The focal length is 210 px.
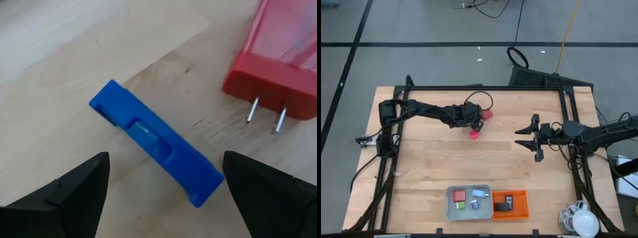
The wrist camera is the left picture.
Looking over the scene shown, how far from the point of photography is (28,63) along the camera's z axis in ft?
0.44

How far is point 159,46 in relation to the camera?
0.426ft

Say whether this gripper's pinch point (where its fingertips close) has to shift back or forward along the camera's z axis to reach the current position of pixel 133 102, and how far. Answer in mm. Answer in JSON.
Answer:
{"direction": "back", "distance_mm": 20}

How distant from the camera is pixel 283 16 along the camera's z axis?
0.10 m

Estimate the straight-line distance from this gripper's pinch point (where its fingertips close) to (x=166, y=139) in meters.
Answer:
0.03

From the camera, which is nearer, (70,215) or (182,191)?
(70,215)

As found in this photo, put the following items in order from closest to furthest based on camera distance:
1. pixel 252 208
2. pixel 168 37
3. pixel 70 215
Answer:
pixel 70 215 → pixel 252 208 → pixel 168 37

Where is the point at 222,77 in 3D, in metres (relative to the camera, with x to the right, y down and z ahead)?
(0.036, -0.023, 0.122)

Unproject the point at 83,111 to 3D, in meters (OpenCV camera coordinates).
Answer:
(-0.045, -0.004, 0.124)

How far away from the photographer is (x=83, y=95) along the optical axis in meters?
0.13

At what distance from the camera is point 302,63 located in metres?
0.09

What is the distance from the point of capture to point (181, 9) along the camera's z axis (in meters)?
0.13

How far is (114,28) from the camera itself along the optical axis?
135 mm

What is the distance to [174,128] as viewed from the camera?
117 mm

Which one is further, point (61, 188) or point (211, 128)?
point (211, 128)

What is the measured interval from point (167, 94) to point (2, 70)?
0.11m

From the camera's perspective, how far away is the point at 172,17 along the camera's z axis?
13.3 centimetres

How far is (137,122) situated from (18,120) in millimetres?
85

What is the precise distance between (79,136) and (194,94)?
69 millimetres

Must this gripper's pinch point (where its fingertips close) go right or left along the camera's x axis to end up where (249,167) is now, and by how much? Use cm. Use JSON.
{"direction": "right", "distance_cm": 3.2}

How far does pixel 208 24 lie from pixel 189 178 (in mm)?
93

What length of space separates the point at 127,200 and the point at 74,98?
6.7cm

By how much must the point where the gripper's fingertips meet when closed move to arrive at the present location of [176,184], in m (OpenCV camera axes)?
(0.005, 0.014, 0.001)

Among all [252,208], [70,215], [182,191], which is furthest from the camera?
[182,191]

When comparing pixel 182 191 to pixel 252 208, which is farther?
pixel 182 191

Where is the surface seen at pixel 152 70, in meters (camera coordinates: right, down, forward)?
(-0.003, -0.028, 0.126)

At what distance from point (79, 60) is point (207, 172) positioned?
10.1cm
